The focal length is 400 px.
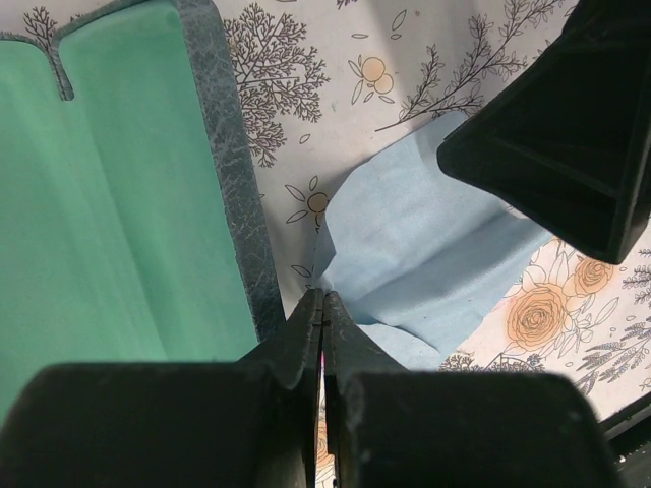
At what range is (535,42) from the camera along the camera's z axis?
0.179 metres

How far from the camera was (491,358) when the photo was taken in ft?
0.751

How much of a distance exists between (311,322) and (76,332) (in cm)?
12.6

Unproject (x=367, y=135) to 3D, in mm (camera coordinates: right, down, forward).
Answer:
(18, -50, 175)

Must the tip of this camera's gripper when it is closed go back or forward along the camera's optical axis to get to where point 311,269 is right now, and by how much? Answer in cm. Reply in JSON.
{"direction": "forward", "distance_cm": 3.9}

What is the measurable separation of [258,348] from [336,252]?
3.82 inches

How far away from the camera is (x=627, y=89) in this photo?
3.88 inches

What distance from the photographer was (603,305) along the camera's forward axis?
0.774ft

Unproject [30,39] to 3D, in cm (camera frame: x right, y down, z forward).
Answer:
(-10.5, -7.4, 13.9)

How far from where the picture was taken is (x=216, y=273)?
15.9 centimetres

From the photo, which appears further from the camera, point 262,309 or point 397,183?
point 397,183

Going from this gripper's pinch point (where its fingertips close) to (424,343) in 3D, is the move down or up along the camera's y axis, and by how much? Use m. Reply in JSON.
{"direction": "down", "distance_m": 0.031}

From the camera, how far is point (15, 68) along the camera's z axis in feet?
0.458

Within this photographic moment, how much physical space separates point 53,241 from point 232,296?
7.7cm

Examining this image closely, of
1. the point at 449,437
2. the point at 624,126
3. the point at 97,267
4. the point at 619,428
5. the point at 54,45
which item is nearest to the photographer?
the point at 449,437

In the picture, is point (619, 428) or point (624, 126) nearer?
point (624, 126)

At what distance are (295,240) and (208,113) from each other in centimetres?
8.4

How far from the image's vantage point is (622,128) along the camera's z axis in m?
0.105

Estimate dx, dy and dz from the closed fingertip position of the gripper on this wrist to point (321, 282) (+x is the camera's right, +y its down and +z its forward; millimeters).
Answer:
(0, -3, 37)

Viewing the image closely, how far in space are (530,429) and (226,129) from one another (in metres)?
0.105

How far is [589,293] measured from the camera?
23.0cm

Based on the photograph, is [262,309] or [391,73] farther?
[391,73]

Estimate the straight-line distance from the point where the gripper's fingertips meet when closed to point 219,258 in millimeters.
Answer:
44

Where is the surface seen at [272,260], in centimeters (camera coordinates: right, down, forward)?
(-1.8, 0.4, 13.0)

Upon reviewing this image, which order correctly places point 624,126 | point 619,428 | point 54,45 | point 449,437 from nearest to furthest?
point 449,437 → point 624,126 → point 54,45 → point 619,428

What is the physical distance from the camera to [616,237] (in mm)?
111

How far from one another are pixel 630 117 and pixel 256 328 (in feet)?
0.396
